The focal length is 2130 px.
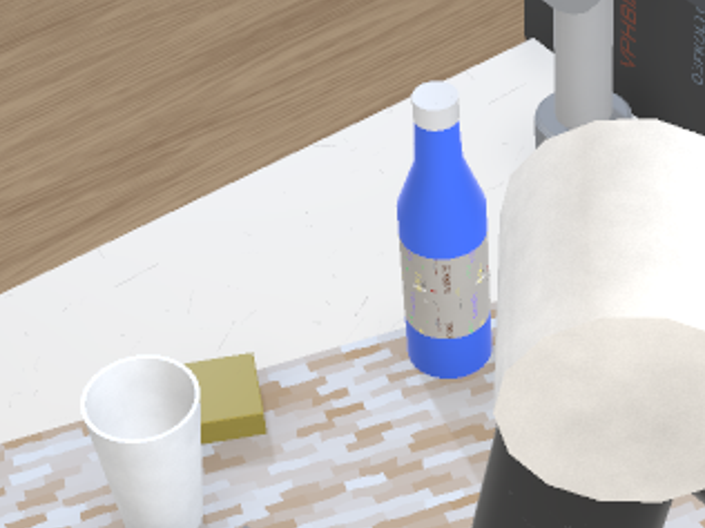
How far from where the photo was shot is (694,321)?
615 millimetres

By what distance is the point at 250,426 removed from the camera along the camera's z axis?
1.462m

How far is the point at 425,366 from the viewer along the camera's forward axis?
1497 mm

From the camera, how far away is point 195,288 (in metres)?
1.584

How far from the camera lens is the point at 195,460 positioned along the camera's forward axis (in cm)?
136.5

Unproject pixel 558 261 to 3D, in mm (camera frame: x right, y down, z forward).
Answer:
(62, -1, 641)

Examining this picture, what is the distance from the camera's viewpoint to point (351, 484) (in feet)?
4.698

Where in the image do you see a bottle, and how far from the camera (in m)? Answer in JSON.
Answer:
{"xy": [442, 243], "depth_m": 1.408}

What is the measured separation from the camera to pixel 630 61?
5.457 ft

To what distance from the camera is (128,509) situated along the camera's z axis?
1380 mm

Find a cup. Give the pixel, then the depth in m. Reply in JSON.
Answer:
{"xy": [159, 464], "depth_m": 1.338}
